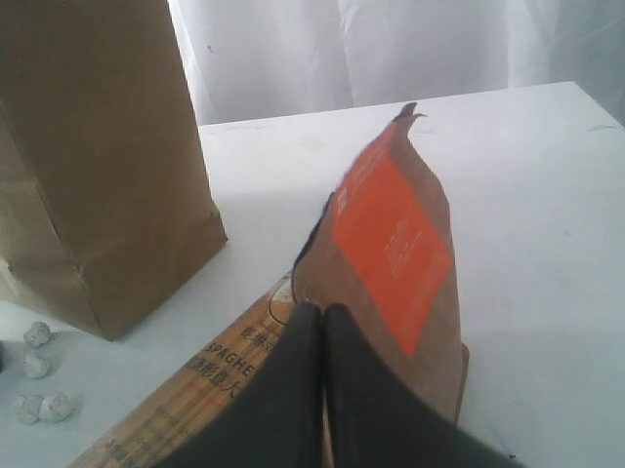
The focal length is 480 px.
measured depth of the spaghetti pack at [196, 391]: 0.302 meters
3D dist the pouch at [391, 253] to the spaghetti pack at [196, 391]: 0.179 meters
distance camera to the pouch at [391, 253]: 0.191 meters
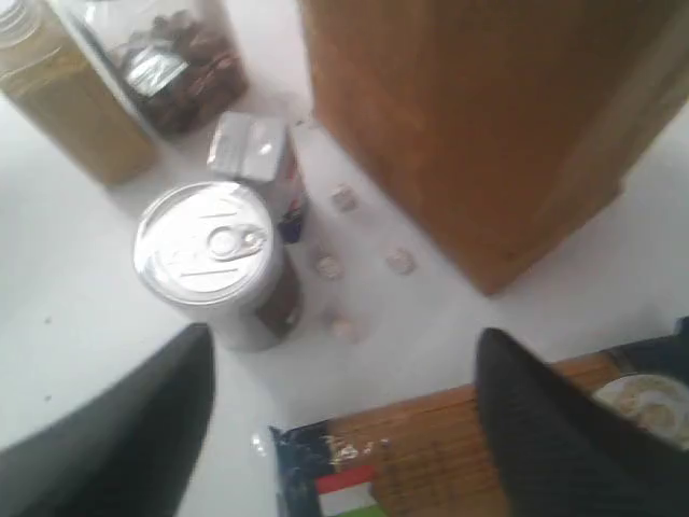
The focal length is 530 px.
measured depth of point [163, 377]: 0.107 meters
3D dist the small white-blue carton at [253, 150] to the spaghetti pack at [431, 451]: 0.213 meters
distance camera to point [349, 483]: 0.318 meters
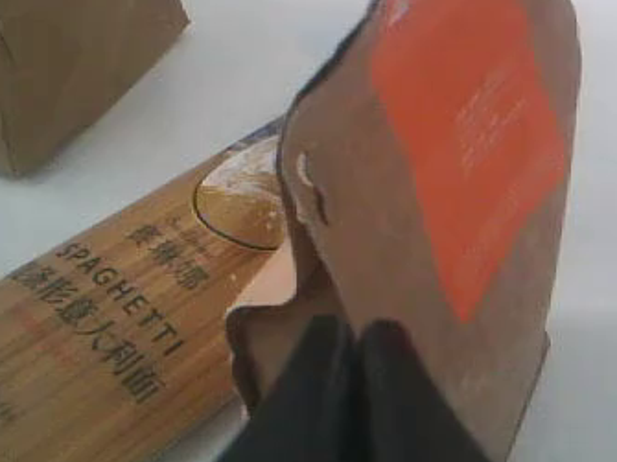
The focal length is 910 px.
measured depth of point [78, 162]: 0.418 meters
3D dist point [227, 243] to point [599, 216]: 0.160 meters
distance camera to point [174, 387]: 0.276 meters
